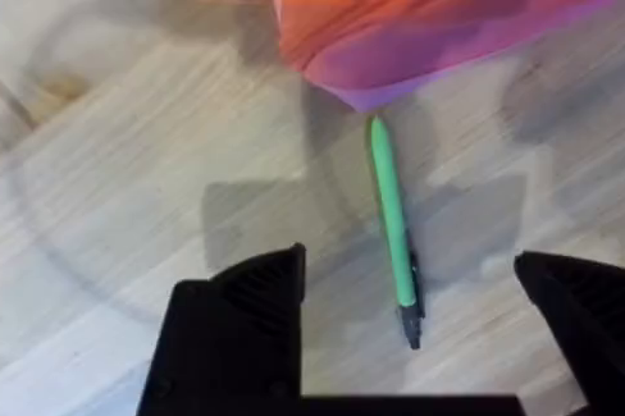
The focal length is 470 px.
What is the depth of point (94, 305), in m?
0.270
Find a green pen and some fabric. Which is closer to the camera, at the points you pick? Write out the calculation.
Green pen: at (402, 260), depth ~ 27.6 cm
Fabric: at (368, 46), depth ~ 18.2 cm
Compare the depths: 18.2 < 27.6
Closer: fabric
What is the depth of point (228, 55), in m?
0.241
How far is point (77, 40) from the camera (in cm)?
23.2
